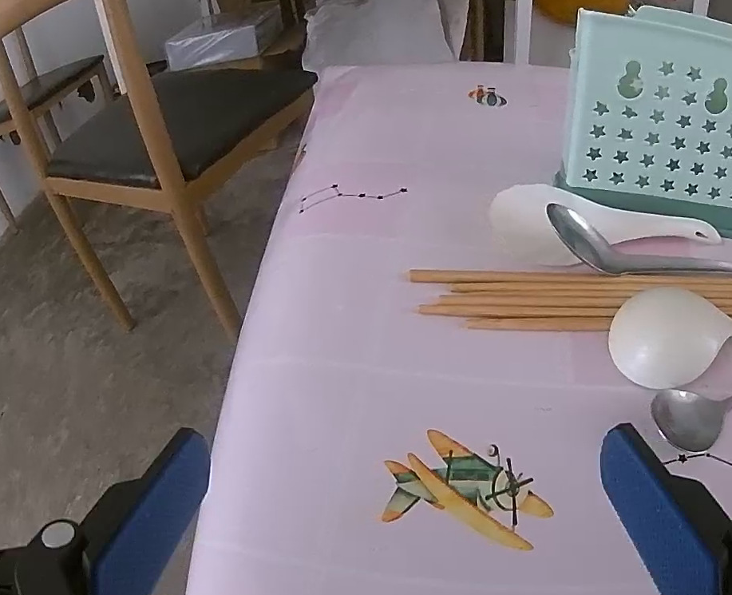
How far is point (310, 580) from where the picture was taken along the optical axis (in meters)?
0.17

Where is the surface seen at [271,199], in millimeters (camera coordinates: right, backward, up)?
(-255, -1276, 260)

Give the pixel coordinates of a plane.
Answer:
[464,493]

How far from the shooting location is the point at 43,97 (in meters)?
1.08

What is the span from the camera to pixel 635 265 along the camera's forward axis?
26.7 centimetres

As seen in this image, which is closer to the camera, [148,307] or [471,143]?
[471,143]

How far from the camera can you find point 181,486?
9.4 centimetres

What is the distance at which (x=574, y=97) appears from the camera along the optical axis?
0.871 ft

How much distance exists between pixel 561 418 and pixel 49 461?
92.8cm

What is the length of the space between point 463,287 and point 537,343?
5.5cm

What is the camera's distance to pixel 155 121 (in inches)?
19.58

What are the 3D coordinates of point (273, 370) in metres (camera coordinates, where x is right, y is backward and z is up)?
(-0.048, -0.250, -0.038)

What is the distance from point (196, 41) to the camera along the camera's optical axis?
1197 millimetres

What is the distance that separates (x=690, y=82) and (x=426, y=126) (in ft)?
0.80

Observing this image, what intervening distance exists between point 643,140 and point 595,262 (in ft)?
0.30

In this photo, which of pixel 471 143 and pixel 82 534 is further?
pixel 471 143

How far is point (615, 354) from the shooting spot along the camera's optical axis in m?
0.23

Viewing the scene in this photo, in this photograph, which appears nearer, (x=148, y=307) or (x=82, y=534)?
(x=82, y=534)
